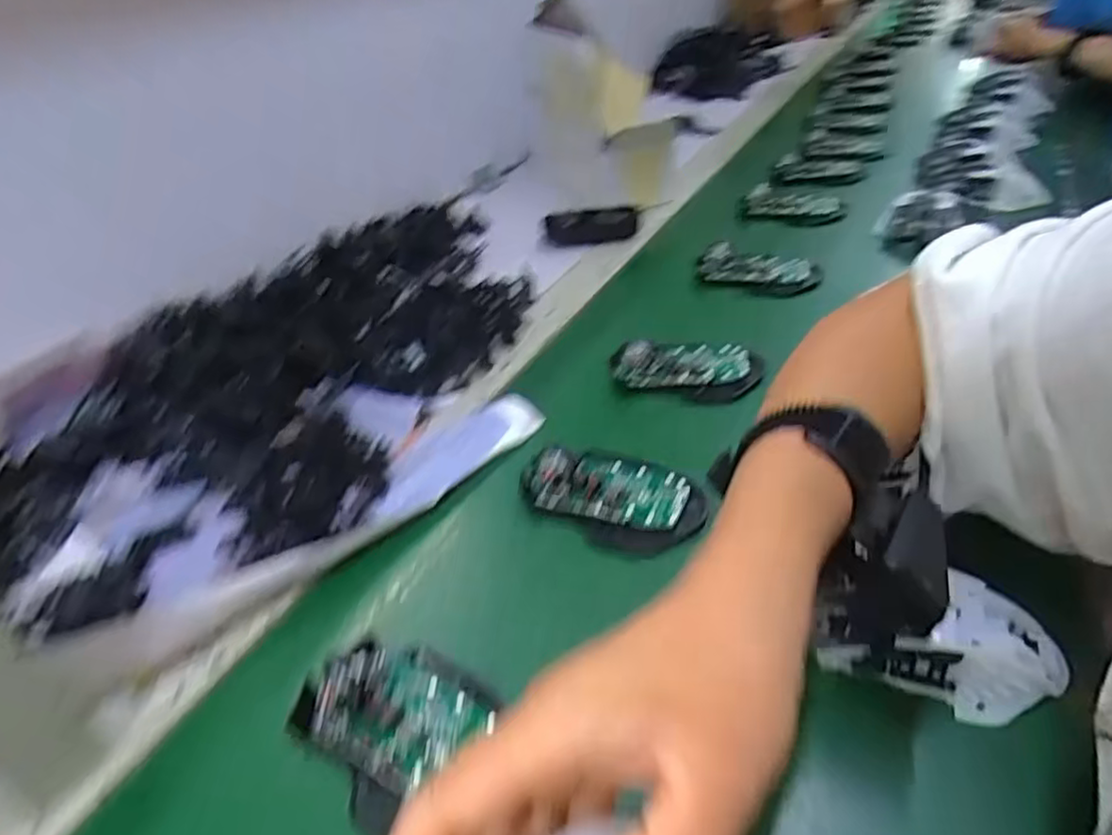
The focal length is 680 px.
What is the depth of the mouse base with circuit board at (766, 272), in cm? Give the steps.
Endpoints: (696, 260), (821, 282)
Real span ≈ 12.0 cm
Apparent span = √((821 − 696)² + (282 − 260)²) = 127 px
Distance from the camera = focal length × real span ÷ apparent span = 680 × 12.0 ÷ 127 = 64.3 cm
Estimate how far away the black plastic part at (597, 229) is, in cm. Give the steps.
Endpoints: (543, 230), (639, 223)
Real span ≈ 10.7 cm
Apparent span = √((639 − 543)² + (230 − 223)²) = 96 px
Distance from the camera = focal length × real span ÷ apparent span = 680 × 10.7 ÷ 96 = 75.8 cm
